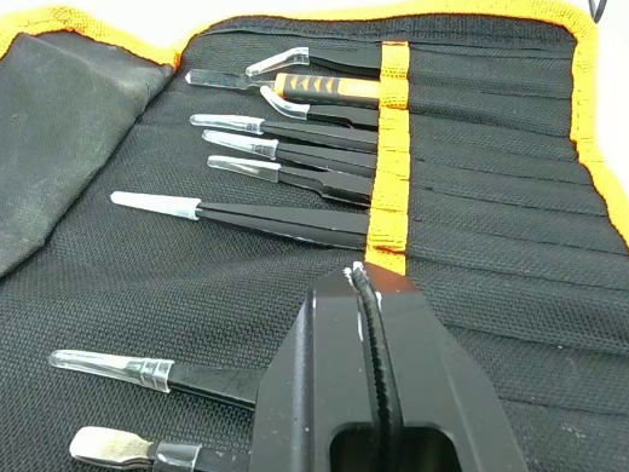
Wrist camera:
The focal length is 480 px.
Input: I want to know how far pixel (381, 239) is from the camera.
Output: around 4.9 in
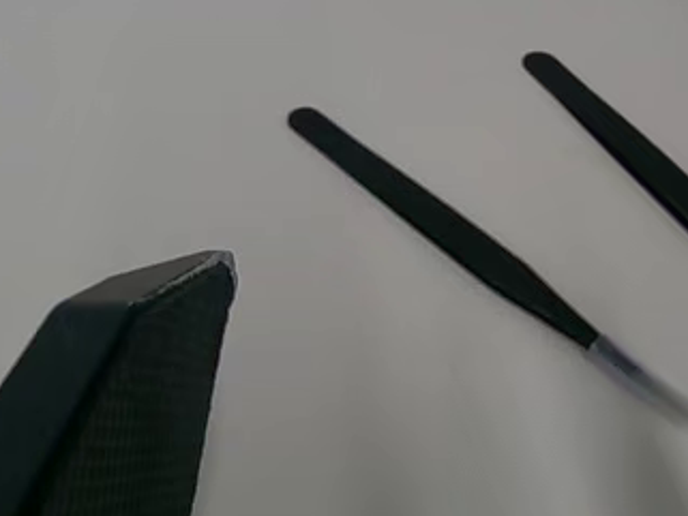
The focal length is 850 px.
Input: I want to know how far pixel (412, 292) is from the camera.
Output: around 6.4 in
